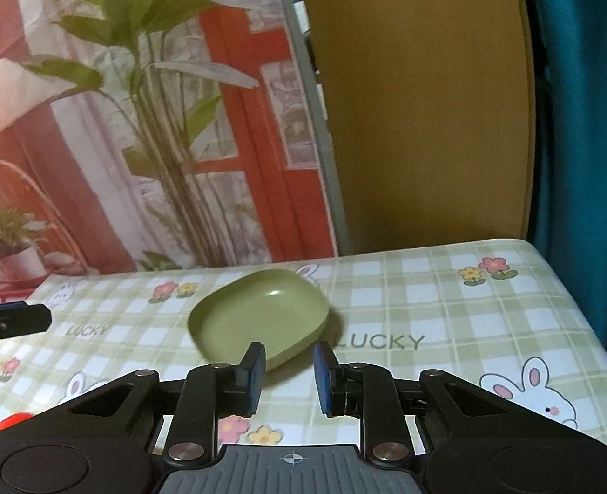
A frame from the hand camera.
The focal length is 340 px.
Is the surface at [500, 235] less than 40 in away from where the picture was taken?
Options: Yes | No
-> Yes
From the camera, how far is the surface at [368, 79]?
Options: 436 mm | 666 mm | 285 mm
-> 436 mm
